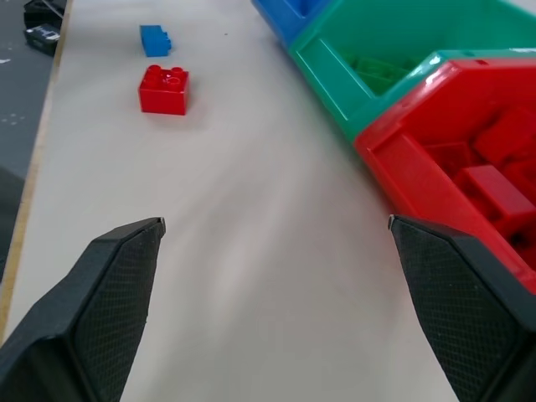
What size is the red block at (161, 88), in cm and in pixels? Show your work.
Physical span ~ 3.4 cm
Opposite edges: (139, 87), (188, 91)
Apparent span = sqrt((188 - 139)**2 + (91 - 87)**2) = 49 px
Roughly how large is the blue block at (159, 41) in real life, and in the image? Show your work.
Physical span ~ 2.5 cm
Opposite edges: (141, 41), (170, 41)
Apparent span = 170 - 141 = 29 px
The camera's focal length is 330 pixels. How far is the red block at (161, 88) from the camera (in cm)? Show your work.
Distance = focal length * physical span / apparent span = 330 * 3.4 / 49 = 22.9 cm
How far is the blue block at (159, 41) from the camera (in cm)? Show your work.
Distance = focal length * physical span / apparent span = 330 * 2.5 / 29 = 28.4 cm
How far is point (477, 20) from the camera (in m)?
0.278
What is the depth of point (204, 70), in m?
0.298
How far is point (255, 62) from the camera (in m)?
0.320
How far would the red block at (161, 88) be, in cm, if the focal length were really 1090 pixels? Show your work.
Distance = focal length * physical span / apparent span = 1090 * 3.4 / 49 = 75.6 cm
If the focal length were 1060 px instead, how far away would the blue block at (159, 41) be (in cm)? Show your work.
Distance = focal length * physical span / apparent span = 1060 * 2.5 / 29 = 91.4 cm
